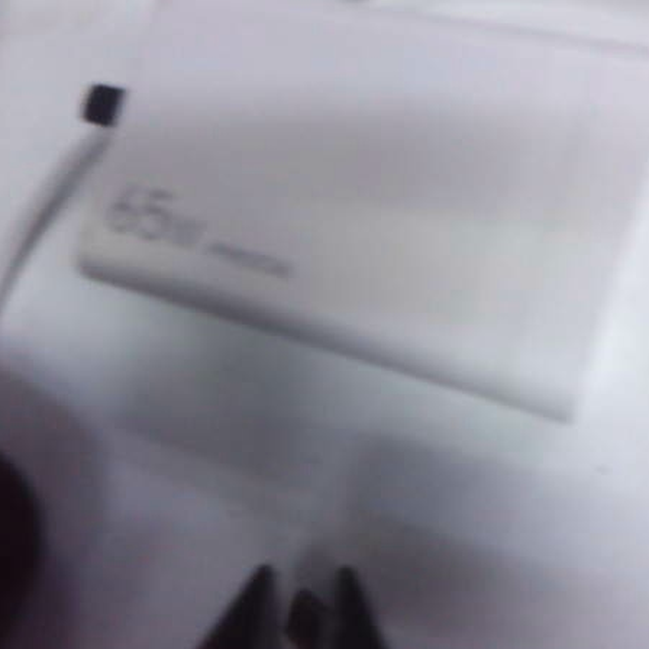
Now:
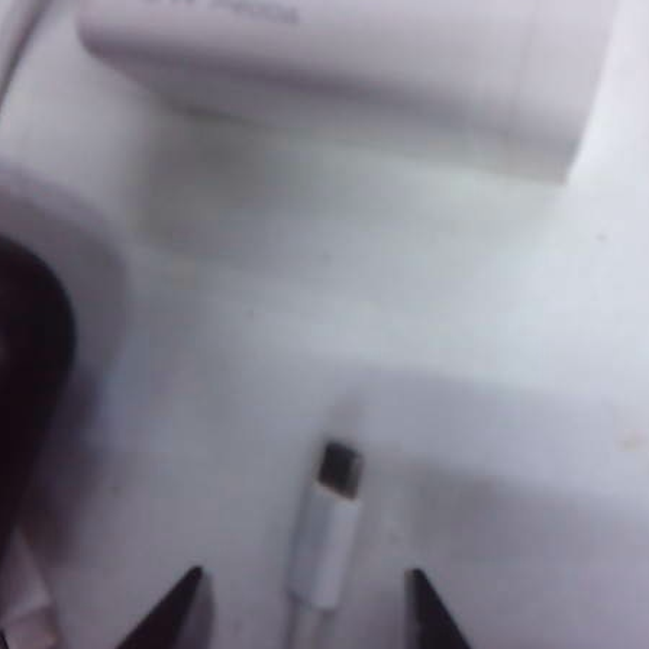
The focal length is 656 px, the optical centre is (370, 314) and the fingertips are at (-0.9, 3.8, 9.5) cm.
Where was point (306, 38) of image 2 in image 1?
[301, 294]
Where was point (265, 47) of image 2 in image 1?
[261, 296]
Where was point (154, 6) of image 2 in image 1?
[152, 245]
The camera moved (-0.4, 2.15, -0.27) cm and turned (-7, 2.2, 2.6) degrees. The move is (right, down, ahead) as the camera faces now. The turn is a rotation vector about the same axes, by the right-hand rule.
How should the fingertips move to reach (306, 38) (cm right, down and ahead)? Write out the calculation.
Same point in image 1: (301, 294)
Lens distortion: small
Without the rotation = (301, 294) rotated by (7, -2.2, -2.6) degrees = (272, 217)
Disparity in y = 217 − 38 = 179 px
Pixels from centre = 217 − 314 = -97 px
Depth = (focal length × move down − pixels from centre × move ahead) ÷ disparity = (656 × 2.15 − (-97) × (-0.27)) ÷ 179 = (1410.4 − 26.19) ÷ 179 = 1384.21 ÷ 179 = 7.7 cm
Right of the camera = (x − centre x) × depth ÷ focal length = (306 − 370) × 7.7 ÷ 656 = -0.8 cm
Down from the camera = (y − centre y) × depth ÷ focal length = (38 − 314) × 7.7 ÷ 656 = -3.2 cm
From the fingertips = (right, down, depth) − fingertips = (-0.8, -3.2, 7.7) − (-0.9, 3.8, 9.5) = (0.1, -7.0, -1.8) cm
Between the fingers? no
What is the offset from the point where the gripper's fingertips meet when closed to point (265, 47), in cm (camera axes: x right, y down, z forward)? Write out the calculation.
Same point in image 1: (261, 296)
Lens distortion: small
Without the rotation = (261, 296) rotated by (7, -2.2, -2.6) degrees = (231, 220)
Disparity in y = 220 − 47 = 173 px
Pixels from centre = 220 − 314 = -94 px
Depth = (focal length × move down − pixels from centre × move ahead) ÷ disparity = (656 × 2.15 − (-94) × (-0.27)) ÷ 173 = (1410.4 − 25.38) ÷ 173 = 1385.02 ÷ 173 = 8.0 cm
Right of the camera = (x − centre x) × depth ÷ focal length = (265 − 370) × 8.0 ÷ 656 = -1.3 cm
Down from the camera = (y − centre y) × depth ÷ focal length = (47 − 314) × 8.0 ÷ 656 = -3.3 cm
From the fingertips = (right, down, depth) − fingertips = (-1.3, -3.3, 8.0) − (-0.9, 3.8, 9.5) = (-0.4, -7.1, -1.5) cm
Between the fingers? no
